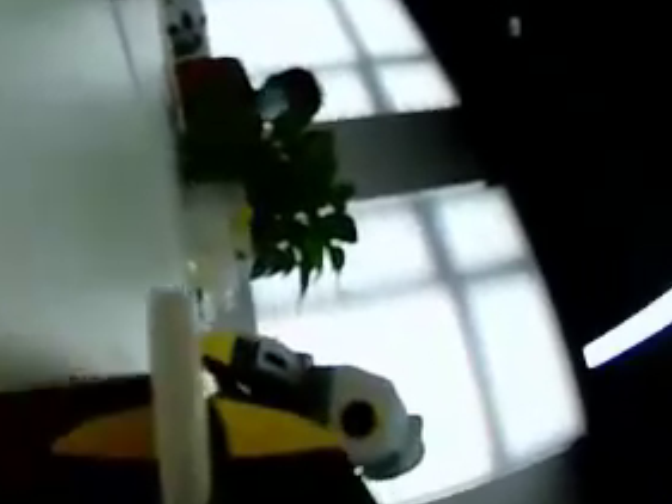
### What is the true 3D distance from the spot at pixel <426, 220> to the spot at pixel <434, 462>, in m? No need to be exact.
The real-world distance between the spot at pixel <426, 220> and the spot at pixel <434, 462> is approximately 1.5 meters.

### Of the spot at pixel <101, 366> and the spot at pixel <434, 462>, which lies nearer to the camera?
Of the spot at pixel <434, 462> and the spot at pixel <101, 366>, the one nearer the lens is the spot at pixel <101, 366>.

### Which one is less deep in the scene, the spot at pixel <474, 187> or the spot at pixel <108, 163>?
From the camera's viewpoint, the closer of the spot at pixel <474, 187> and the spot at pixel <108, 163> is the spot at pixel <108, 163>.

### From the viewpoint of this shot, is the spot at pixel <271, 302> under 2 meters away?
No

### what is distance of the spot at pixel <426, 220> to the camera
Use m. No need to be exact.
Along the camera's viewing axis, the spot at pixel <426, 220> is 3.3 meters out.

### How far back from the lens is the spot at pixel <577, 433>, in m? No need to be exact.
From the lens, the spot at pixel <577, 433> is about 3.0 meters away.

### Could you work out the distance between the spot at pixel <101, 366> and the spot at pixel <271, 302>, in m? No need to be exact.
Straight-line distance, the spot at pixel <101, 366> to the spot at pixel <271, 302>: 2.6 meters.

